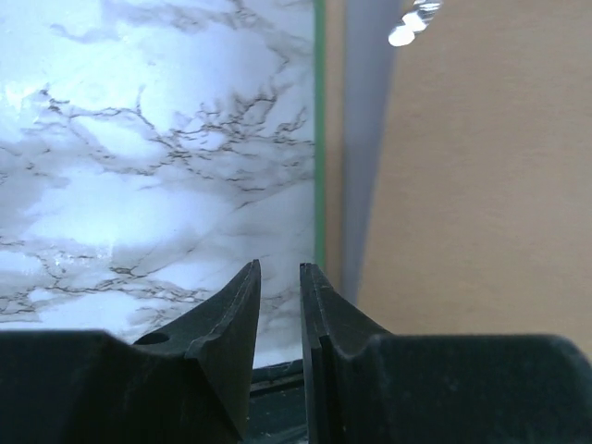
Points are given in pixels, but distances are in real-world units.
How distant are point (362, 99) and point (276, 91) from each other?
7.0 centimetres

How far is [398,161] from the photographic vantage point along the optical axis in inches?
6.41

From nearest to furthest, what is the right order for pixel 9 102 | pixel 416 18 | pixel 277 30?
pixel 416 18, pixel 9 102, pixel 277 30

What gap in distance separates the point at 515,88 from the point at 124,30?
0.22 meters

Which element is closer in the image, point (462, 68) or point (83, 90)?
point (462, 68)

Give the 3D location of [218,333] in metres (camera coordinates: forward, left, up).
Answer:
(0.078, 0.017, -0.023)

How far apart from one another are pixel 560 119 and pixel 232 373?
0.567 ft

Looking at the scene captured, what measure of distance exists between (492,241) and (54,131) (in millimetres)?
261

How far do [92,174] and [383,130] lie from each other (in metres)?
0.19

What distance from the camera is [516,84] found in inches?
6.05

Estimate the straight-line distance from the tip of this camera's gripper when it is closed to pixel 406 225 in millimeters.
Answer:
65

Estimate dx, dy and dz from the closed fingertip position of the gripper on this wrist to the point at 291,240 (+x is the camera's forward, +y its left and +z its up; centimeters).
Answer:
(14.8, -0.1, 0.7)

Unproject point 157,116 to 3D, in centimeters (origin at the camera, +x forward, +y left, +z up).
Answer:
(24.2, 9.5, 7.4)

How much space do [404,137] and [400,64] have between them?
30 millimetres

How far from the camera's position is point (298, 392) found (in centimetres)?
33.4

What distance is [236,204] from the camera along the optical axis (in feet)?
0.90

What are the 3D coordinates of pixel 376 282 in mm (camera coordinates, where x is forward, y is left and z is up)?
(180, -39, -28)

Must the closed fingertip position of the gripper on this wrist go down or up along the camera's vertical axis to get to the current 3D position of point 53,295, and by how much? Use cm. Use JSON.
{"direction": "down", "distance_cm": 2.8}

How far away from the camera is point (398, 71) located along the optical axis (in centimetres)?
15.1

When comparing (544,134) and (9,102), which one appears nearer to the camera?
(544,134)

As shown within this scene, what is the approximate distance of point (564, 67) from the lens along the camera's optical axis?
15.2 cm

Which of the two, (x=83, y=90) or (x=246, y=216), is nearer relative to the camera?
(x=83, y=90)

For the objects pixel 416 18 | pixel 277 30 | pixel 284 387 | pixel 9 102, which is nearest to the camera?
pixel 416 18

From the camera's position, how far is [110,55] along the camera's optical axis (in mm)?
225

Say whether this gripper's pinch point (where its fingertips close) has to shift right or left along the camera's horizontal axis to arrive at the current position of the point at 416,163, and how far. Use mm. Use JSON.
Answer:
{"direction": "right", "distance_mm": 60}

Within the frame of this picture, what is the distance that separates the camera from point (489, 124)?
0.16 m

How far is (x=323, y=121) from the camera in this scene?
280 mm
